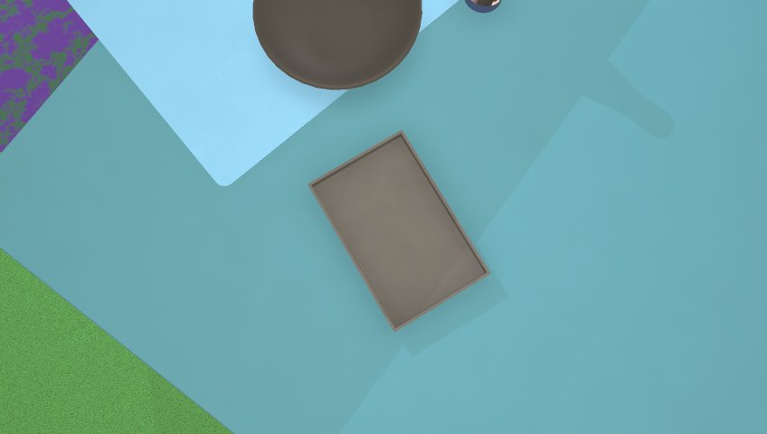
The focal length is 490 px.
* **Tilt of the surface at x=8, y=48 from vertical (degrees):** 0°
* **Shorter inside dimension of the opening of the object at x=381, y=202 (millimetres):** 121 mm
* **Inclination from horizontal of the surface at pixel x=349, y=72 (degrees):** 31°
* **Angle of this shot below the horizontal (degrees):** 83°
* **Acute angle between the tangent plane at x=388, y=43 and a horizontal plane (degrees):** 32°
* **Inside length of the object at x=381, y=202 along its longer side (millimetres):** 188 mm
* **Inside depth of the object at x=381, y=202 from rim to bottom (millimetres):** 13 mm
